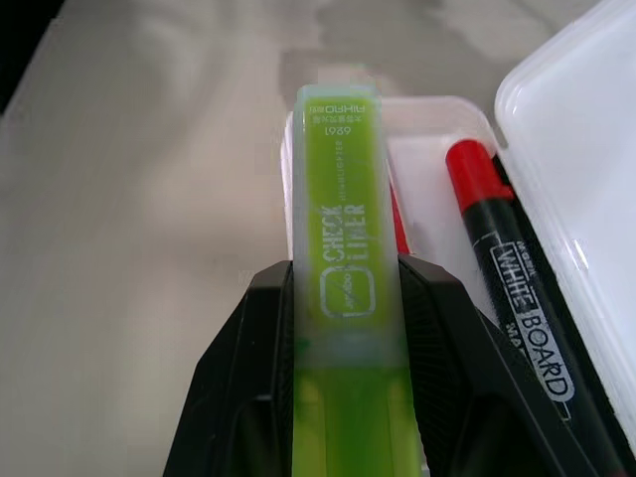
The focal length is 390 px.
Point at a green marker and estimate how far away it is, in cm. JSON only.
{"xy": [354, 417], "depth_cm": 7.8}
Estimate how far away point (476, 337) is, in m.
0.064
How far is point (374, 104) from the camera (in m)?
0.112
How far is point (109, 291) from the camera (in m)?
0.142
